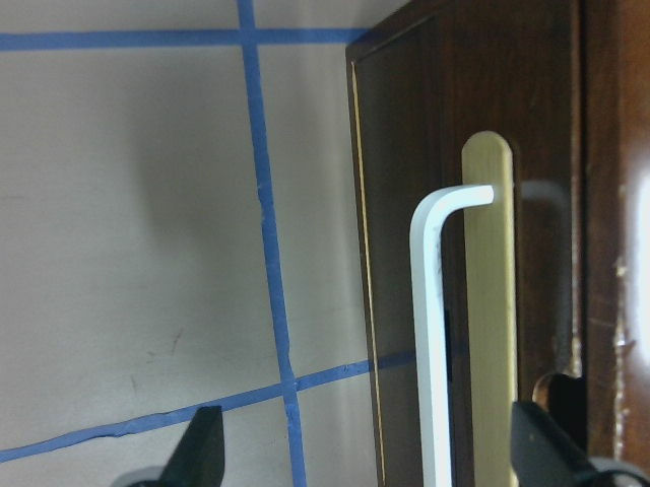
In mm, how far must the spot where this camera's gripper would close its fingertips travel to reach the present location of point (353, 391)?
206

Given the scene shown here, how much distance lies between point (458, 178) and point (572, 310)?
0.078 metres

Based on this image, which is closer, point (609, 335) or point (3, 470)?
point (609, 335)

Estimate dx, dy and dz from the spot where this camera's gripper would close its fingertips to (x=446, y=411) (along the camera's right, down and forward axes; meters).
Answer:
(0.036, 0.011, 0.034)

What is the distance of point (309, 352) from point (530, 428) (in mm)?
225

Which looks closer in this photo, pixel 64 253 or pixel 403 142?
pixel 403 142

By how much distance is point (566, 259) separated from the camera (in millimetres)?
156

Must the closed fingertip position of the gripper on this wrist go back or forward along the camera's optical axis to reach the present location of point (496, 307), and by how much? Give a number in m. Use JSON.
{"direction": "forward", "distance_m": 0.029}

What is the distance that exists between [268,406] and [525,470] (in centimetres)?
23.2

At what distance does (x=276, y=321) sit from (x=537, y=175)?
21.5 centimetres

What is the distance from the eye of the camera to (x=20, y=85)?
10.38 inches

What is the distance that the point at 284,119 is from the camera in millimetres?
313

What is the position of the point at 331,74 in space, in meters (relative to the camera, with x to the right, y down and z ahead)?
(0.003, -0.116, 0.319)

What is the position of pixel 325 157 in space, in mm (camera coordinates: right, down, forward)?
(-2, -61, 326)

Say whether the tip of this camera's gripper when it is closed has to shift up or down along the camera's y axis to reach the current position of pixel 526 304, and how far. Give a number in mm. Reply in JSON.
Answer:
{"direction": "up", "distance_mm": 35}

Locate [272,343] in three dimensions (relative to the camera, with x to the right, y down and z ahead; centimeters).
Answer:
(-3.9, 6.9, 33.3)

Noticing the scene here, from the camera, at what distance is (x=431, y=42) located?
21.7 centimetres

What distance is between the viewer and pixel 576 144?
147 mm

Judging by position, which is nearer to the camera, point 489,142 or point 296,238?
point 489,142

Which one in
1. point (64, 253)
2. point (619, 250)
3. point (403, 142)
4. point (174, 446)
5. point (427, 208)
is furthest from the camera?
point (174, 446)

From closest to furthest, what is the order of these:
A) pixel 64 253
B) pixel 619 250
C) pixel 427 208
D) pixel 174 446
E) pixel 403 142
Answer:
1. pixel 619 250
2. pixel 427 208
3. pixel 403 142
4. pixel 64 253
5. pixel 174 446

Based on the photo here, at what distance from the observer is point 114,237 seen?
0.952 feet

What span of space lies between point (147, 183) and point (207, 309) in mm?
91

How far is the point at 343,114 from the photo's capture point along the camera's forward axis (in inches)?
12.82

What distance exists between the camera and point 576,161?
5.80 inches

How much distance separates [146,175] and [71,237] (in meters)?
0.058

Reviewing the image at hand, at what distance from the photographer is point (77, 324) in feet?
0.953
